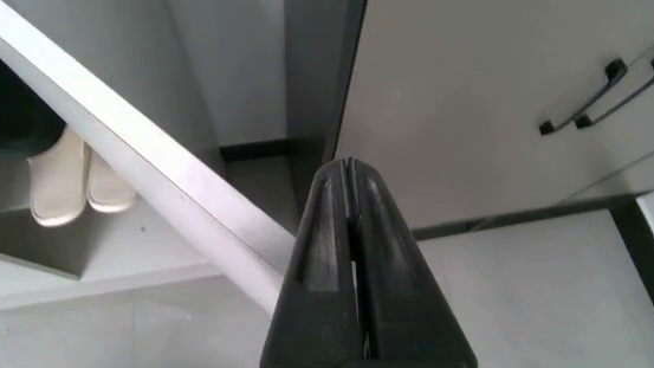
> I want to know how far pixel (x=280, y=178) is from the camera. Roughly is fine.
102 cm
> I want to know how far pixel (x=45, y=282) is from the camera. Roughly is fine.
70 cm
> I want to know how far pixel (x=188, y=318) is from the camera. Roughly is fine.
87 cm
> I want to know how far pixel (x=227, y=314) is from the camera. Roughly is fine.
88 cm
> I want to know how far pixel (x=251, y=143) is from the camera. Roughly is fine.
97 cm
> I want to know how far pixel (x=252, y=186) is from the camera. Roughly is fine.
102 cm
